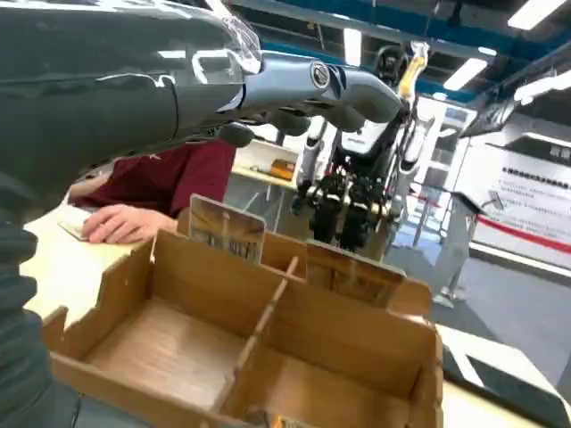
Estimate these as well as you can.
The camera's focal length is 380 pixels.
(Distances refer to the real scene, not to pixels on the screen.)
Pixel 237,406 is how far from pixel 357,358? No need to be exact. 0.08m
How far from the camera would you say pixel 321,316 is? No need to be exact. 0.24m
How far is pixel 406,78 beyond pixel 340,370 as seen from the camera? No need to be exact. 1.59m
From the camera, how far is pixel 237,406? No need to be exact. 0.20m
How much distance separates the camera from pixel 256,287? No need to be exact. 0.25m
